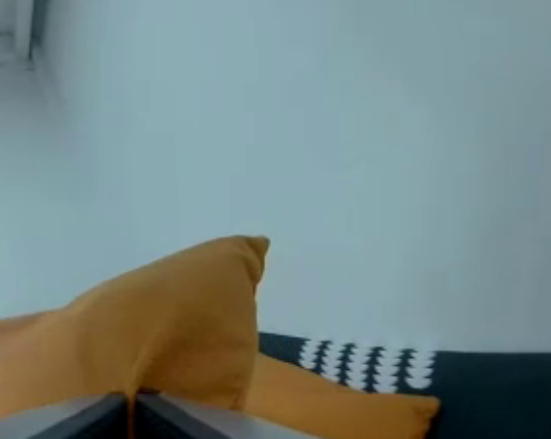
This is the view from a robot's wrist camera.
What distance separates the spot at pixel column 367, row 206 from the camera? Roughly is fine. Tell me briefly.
Close to 600 mm.
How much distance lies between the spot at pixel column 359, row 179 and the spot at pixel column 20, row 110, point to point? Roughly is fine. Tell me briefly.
Close to 2136 mm.
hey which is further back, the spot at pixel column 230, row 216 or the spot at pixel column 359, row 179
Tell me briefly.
The spot at pixel column 230, row 216, I'd say.
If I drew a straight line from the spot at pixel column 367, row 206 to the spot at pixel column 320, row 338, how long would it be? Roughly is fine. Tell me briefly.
Roughly 345 mm in a straight line.
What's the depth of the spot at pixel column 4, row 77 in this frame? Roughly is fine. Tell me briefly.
Maybe 1405 mm.
